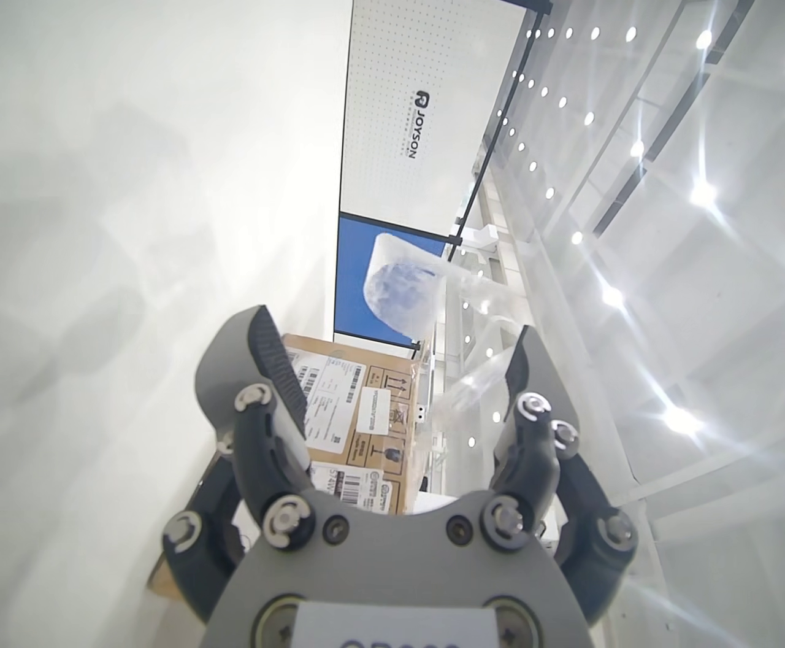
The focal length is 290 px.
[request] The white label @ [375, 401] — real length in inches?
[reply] 2
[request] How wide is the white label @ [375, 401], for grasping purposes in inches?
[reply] 1
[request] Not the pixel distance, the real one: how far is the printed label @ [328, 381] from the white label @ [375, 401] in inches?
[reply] 2
